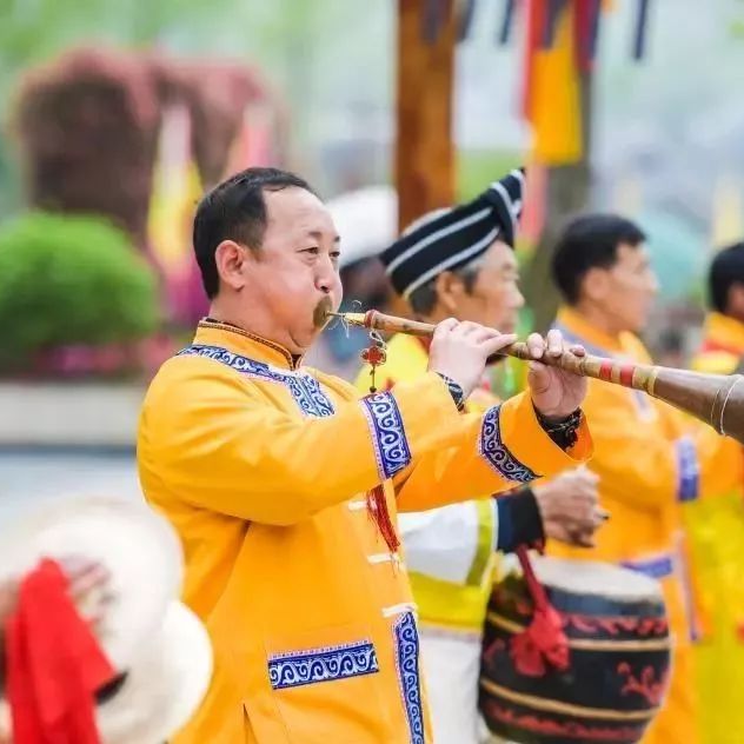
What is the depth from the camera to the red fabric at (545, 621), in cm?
817.8
